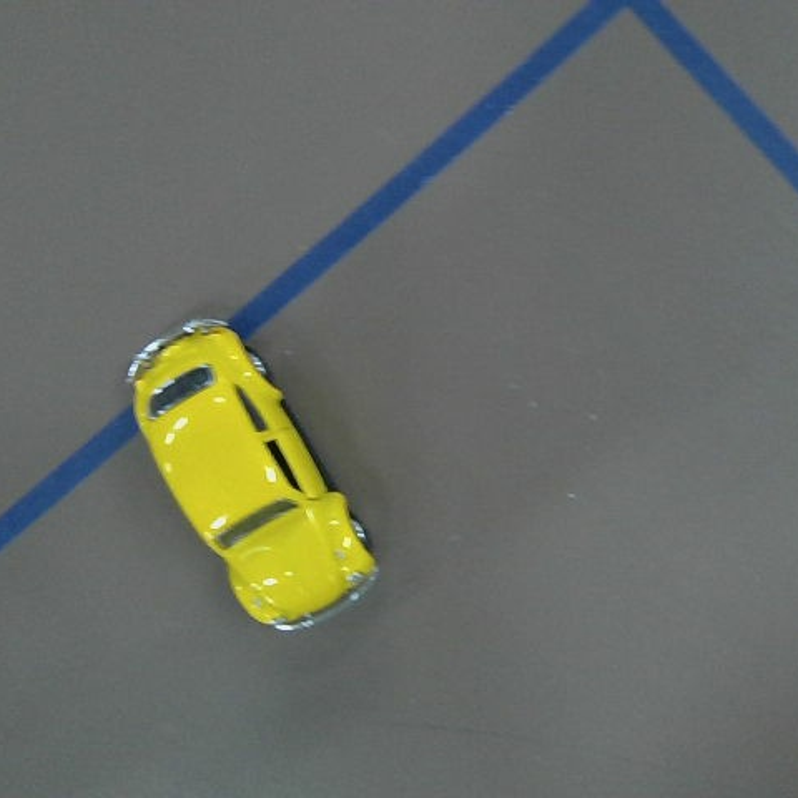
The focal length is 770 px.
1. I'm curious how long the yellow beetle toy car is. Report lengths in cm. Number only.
11.0
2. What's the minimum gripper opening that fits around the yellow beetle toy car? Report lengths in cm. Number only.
4.4
